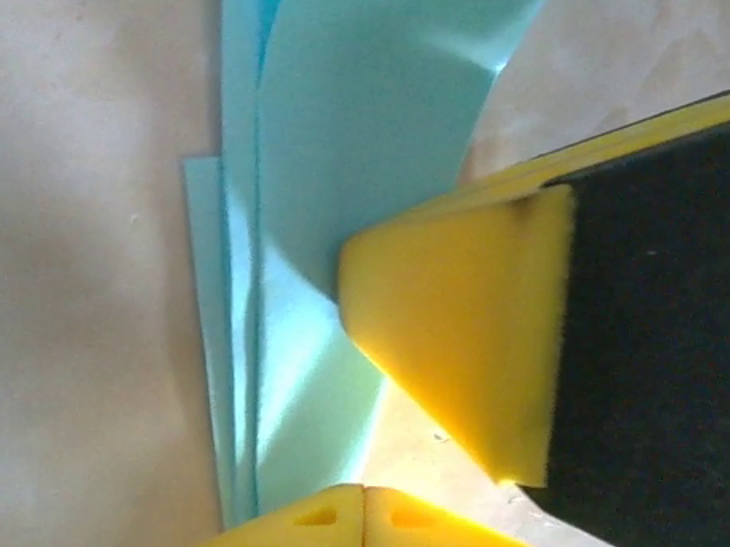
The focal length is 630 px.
(1) Is the surface at (64, 120) in excess of 3 centimeters from the lens? Reply YES or NO.
Solution: YES
(2) What's the camera depth reading for the surface at (31, 471)? Use cm.
Solution: 7.4 centimeters
(3) Camera distance of the surface at (180, 42)? Use cm.
Solution: 7.6 centimeters
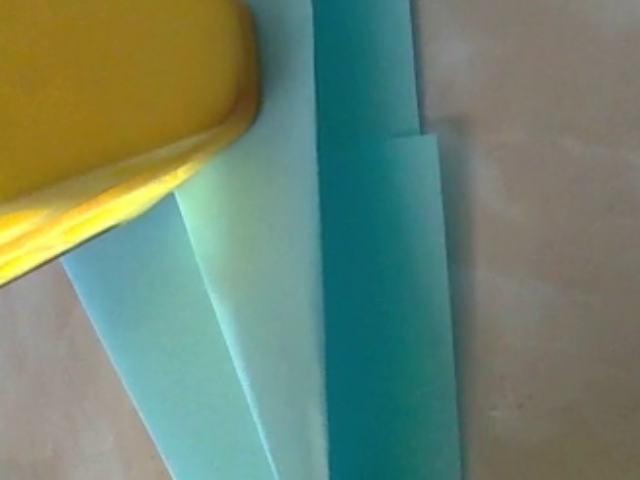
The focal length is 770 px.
(4) Is the surface at (350, 75) in excess of 19 centimeters from the lens? Reply YES or NO.
Solution: NO
(5) What's the camera depth reading for the surface at (482, 67)? Use cm.
Solution: 8.1 centimeters
(6) Camera distance of the surface at (566, 287)? Use cm.
Solution: 7.5 centimeters
